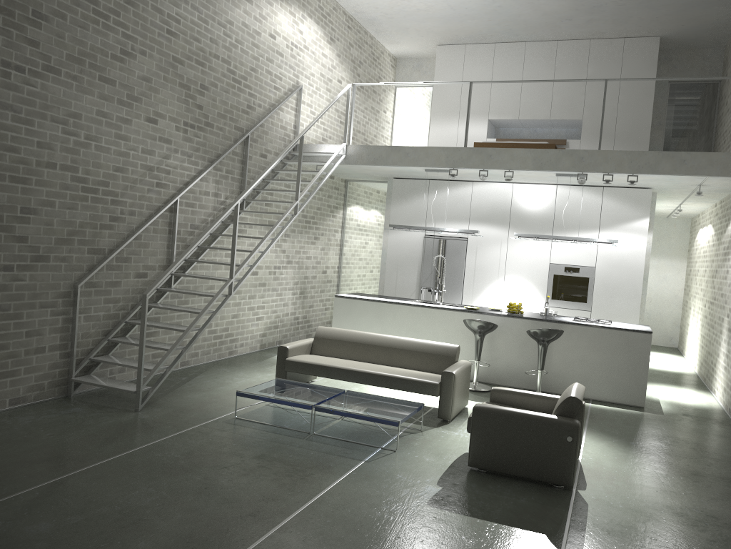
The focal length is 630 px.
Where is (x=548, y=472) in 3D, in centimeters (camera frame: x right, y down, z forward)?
(142, 154, 492)

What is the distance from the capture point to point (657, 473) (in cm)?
548

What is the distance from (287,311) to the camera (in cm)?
1054

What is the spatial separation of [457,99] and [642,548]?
10393 millimetres

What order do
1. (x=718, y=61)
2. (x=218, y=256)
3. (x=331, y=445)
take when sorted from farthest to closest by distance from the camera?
1. (x=718, y=61)
2. (x=218, y=256)
3. (x=331, y=445)

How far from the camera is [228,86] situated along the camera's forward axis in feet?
27.7

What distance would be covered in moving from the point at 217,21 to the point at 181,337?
4148mm

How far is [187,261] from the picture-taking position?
7804mm

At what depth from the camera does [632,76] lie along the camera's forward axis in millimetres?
11704

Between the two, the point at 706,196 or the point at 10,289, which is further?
the point at 706,196

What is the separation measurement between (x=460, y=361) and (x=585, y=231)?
4.11 metres

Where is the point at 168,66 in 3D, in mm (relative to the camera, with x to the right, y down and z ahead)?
(-2271, -2403, 7310)

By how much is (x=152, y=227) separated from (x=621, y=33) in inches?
360

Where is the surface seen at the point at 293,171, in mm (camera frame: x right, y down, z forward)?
(-1085, -1534, 9480)

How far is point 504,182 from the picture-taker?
10601mm

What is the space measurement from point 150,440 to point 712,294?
29.8 feet

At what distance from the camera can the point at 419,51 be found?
13.6 m

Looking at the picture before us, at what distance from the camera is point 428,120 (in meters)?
14.0

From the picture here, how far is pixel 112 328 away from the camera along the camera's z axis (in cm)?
687

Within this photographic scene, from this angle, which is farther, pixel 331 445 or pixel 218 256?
pixel 218 256

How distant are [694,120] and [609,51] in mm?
2146

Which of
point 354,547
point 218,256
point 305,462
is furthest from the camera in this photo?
point 218,256

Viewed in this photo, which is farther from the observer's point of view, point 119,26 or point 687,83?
point 687,83
